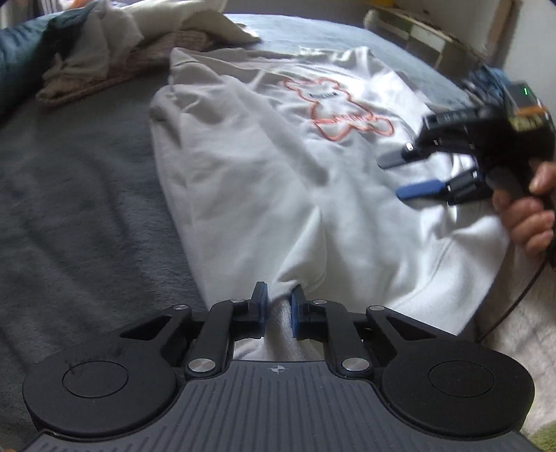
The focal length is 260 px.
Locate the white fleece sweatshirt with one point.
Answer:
(278, 181)

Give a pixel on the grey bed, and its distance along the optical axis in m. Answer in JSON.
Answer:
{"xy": [76, 194], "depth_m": 0.213}

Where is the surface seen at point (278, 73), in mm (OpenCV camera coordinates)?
(-2, -270, 396)

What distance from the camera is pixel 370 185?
272mm

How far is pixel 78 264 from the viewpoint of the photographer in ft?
0.59

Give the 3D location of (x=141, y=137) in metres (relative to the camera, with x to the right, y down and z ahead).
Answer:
(-0.166, -0.109, 0.268)

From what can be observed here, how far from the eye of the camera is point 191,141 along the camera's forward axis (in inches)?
9.08

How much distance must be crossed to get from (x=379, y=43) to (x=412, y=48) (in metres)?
0.76

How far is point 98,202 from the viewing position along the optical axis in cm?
21.3

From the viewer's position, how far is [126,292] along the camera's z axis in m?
0.18

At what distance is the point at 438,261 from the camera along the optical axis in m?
0.21

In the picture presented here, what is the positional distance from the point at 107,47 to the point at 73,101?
11.4 cm

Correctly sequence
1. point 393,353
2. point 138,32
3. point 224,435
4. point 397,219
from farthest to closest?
1. point 138,32
2. point 397,219
3. point 393,353
4. point 224,435

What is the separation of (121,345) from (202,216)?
0.457 ft

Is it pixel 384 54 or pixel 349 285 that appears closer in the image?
pixel 349 285

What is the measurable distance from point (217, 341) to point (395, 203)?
25.0 centimetres

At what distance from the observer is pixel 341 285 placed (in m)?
0.19

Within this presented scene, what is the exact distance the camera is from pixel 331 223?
0.758 ft

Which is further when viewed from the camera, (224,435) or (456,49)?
(456,49)
